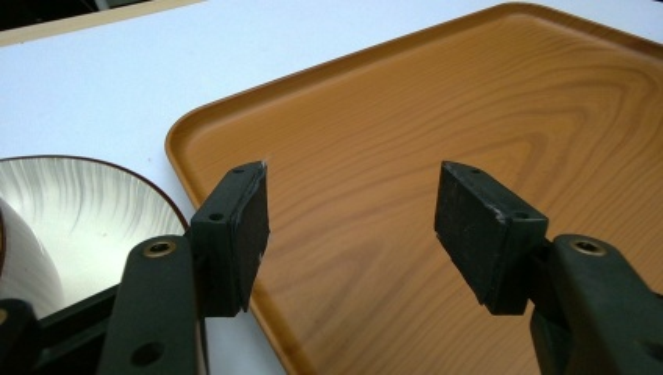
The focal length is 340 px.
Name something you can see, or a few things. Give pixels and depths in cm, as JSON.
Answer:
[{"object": "bowl", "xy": [85, 211], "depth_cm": 16.0}]

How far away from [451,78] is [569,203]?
12.7 centimetres

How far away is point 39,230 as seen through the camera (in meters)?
0.160

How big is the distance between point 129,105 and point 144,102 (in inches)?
0.40

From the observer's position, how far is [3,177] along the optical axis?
0.154m

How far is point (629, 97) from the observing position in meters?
0.246

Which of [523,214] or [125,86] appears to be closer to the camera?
[523,214]

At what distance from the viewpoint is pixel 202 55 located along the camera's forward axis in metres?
0.280

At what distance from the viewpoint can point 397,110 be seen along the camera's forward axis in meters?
0.230

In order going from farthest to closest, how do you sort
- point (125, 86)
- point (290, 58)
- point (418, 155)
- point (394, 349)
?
1. point (290, 58)
2. point (125, 86)
3. point (418, 155)
4. point (394, 349)

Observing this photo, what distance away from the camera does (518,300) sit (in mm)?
78

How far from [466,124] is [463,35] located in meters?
0.138

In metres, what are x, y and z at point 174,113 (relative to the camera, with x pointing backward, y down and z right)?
(-0.229, -0.050, -0.107)

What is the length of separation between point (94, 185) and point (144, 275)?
0.404ft

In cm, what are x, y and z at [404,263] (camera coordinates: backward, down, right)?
(-15.3, 3.4, 3.3)

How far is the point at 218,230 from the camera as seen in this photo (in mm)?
72

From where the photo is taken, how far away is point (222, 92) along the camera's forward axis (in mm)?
246

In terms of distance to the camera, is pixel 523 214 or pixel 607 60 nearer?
pixel 523 214
